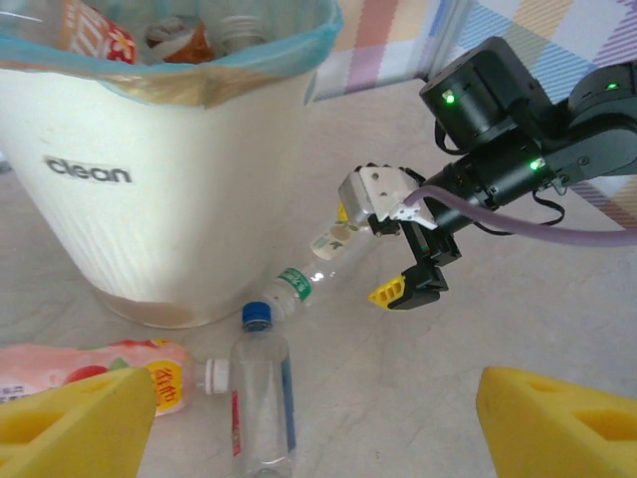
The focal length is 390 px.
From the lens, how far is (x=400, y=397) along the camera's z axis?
15.96 inches

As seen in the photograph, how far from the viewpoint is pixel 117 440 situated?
7.7 cm

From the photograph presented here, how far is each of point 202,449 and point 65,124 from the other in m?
0.29

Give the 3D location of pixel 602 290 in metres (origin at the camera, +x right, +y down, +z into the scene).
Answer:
(0.413, 0.071, 0.551)

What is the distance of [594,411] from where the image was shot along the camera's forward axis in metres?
0.07

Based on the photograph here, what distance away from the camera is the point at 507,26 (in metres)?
0.77

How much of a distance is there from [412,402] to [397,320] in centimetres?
9.6

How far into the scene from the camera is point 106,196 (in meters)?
0.25

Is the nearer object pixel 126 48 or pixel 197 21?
pixel 126 48

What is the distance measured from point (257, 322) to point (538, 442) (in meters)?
0.35

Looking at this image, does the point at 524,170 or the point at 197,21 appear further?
the point at 197,21

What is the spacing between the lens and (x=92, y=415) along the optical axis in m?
0.07

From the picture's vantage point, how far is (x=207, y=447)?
0.35 meters

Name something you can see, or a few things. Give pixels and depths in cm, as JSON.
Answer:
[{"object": "bin", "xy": [179, 200], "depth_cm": 25.8}, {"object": "pink bottle", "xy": [80, 366], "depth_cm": 32.1}, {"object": "table", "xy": [449, 397], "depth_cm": 41.4}, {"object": "blue-capped bottle", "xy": [260, 388], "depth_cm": 34.9}]

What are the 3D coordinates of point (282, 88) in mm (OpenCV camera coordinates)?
(-18, -87, 224)

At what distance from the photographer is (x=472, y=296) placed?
0.51m

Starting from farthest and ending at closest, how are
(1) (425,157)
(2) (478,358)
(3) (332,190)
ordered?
(1) (425,157) → (3) (332,190) → (2) (478,358)

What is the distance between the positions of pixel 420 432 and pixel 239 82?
36.0cm
